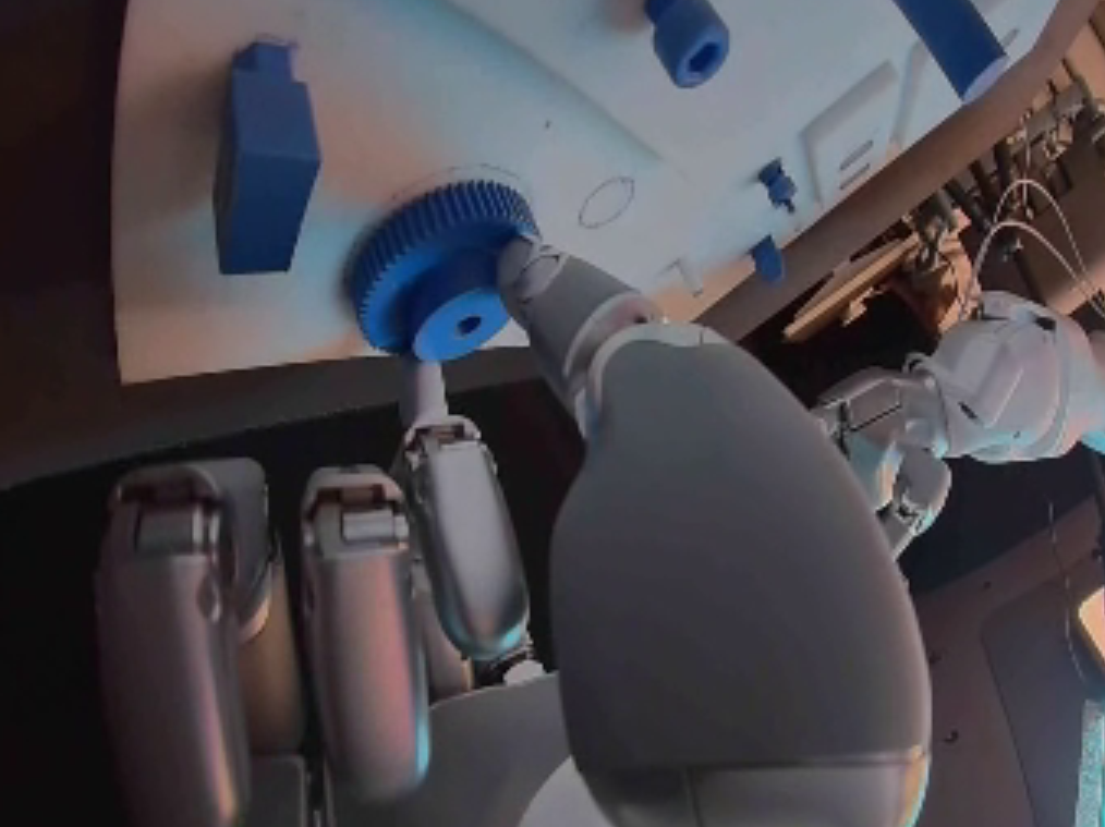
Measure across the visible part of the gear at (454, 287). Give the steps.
Real size ≈ 4.6 cm
Endpoints: (410, 200), (481, 341)
Apparent size = sqrt((481 - 410)^2 + (341 - 200)^2) = 158 px
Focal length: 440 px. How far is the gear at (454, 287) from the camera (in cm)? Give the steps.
Distance from the camera = focal length * real size / apparent size = 440 * 4.6 / 158 = 12.8 cm
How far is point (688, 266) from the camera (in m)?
0.234
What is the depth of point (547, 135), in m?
0.108
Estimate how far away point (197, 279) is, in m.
0.085
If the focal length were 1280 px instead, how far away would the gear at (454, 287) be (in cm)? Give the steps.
Distance from the camera = focal length * real size / apparent size = 1280 * 4.6 / 158 = 37.3 cm
